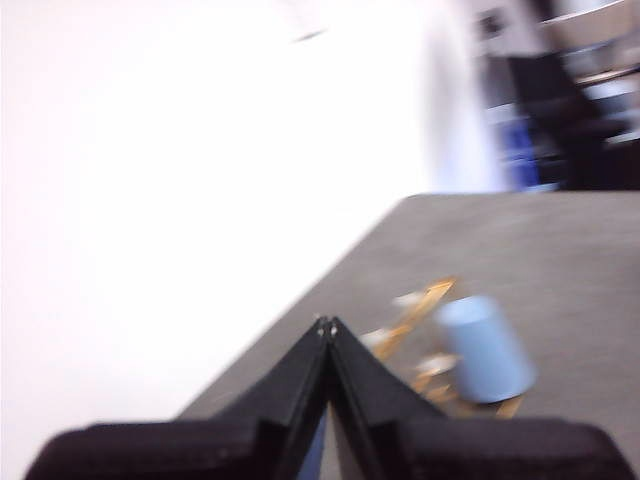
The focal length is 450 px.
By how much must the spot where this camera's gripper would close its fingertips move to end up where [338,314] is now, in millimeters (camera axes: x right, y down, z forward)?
(22, 120, 766)

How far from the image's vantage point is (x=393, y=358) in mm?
737

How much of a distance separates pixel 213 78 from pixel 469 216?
0.617 m

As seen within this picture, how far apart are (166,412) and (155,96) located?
548 mm

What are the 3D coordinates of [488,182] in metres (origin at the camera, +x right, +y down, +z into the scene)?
(0.544, -0.197, 1.536)

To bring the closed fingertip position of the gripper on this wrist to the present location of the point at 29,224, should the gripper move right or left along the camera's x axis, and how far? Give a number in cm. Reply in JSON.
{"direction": "left", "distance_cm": 42.3}

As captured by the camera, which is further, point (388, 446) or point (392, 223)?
point (392, 223)

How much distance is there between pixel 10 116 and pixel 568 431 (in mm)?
757

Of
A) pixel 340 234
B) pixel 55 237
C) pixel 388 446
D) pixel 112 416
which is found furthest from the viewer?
pixel 340 234

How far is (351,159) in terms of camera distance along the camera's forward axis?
3.575ft

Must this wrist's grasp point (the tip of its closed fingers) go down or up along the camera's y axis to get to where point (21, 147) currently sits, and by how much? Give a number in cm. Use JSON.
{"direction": "up", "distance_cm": 15.7}

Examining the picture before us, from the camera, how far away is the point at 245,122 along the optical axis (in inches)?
34.78

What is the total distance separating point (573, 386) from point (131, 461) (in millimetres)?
644

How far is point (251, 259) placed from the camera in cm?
91.4

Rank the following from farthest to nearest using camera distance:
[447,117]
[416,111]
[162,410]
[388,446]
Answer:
[447,117] > [416,111] > [162,410] > [388,446]

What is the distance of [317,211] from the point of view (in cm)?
102.8

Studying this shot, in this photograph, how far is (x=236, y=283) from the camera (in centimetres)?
89.3

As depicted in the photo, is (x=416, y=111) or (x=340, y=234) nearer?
(x=340, y=234)

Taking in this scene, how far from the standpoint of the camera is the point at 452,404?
0.622 meters

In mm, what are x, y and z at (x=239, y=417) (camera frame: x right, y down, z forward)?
(-15, 30, 78)

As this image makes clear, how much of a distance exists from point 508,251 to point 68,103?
30.83 inches

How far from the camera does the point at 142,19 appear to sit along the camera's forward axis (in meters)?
0.739

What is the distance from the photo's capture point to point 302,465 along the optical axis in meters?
0.089

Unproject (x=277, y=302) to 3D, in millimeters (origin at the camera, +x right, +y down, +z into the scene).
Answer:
(-106, 132, 967)

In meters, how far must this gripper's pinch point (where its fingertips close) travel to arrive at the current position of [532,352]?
0.606

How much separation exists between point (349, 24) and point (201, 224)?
0.587m

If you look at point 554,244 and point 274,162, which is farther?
point 274,162
